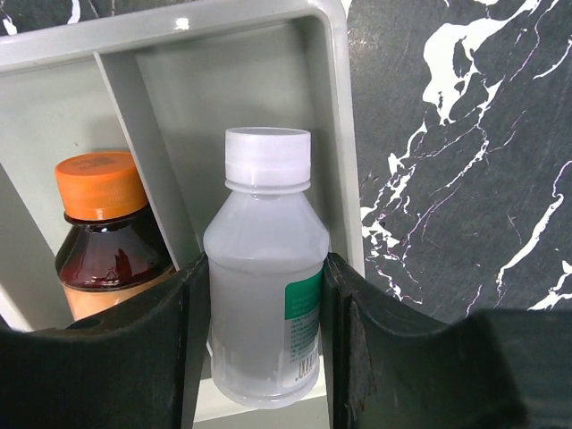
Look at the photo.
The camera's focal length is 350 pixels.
Operator: A person faces the camera. To push the white bottle near x=266, y=240 toward the brown bottle near x=112, y=256, which way should they slide it, their left or right?
Robot: right
Operator: To slide the shallow grey divided tray near x=152, y=82 away from the centre of the photo, which side of it should I push, left or right?
Robot: right
Operator: If the brown bottle near x=112, y=256 were moved to the opposite side of the gripper, would it then be to the right of the gripper from the camera's view?
Robot: yes
Operator: Which half of the photo, left or right, would you crop off to keep the part of the shallow grey divided tray near x=152, y=82?
Robot: right
